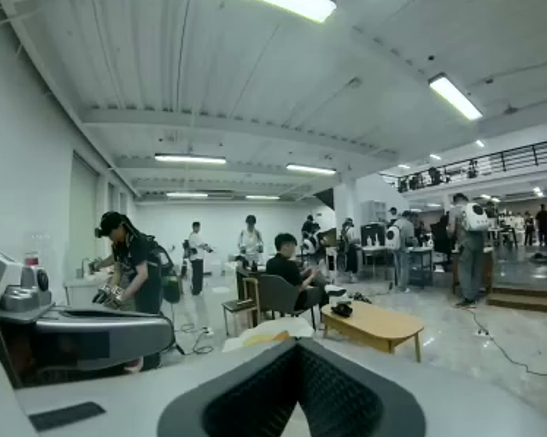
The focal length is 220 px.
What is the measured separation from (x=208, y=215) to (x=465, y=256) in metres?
5.65

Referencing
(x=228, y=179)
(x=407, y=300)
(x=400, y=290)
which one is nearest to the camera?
(x=407, y=300)

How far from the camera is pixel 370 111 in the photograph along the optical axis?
117.75 inches

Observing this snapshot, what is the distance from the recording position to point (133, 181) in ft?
17.79

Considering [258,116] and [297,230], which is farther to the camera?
[297,230]

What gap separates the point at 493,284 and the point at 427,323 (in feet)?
5.70

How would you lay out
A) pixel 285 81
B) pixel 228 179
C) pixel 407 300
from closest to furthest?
pixel 285 81 < pixel 407 300 < pixel 228 179

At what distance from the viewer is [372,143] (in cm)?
417.2

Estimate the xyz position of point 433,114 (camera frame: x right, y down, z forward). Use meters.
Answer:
(2.488, -1.706, 2.826)

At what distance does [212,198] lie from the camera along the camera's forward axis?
19.403 ft

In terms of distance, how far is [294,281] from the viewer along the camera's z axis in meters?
2.19

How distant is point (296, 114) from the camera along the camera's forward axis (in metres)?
3.19

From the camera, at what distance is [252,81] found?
2.43m

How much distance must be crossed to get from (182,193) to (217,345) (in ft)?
14.05

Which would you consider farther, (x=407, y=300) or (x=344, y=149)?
(x=344, y=149)

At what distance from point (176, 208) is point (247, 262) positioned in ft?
10.88

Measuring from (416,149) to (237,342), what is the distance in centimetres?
479.5

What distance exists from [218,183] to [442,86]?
5.16 meters

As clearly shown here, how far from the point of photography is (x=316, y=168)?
4824mm

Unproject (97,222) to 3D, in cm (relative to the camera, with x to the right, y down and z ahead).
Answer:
(-346.1, 4.3, 381.5)

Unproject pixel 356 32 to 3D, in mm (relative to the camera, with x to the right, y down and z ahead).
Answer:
(686, -1680, 1579)

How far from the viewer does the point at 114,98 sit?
2.40 m

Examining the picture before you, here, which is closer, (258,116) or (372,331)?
(372,331)
